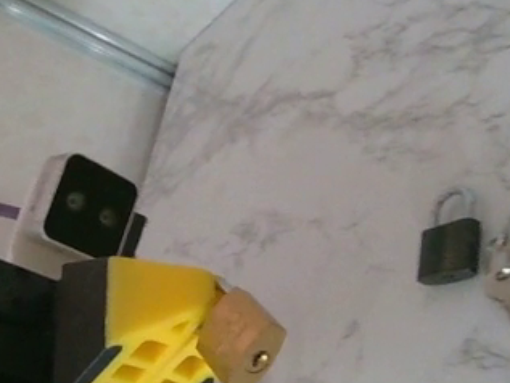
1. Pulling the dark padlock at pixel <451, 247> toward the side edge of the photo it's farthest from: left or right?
left
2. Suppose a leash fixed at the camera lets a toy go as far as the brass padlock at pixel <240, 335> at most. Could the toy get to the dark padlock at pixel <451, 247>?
no
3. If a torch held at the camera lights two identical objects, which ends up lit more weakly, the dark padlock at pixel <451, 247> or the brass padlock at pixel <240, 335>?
the dark padlock
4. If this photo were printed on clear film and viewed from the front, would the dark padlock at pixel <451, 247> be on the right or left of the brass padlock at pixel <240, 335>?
right
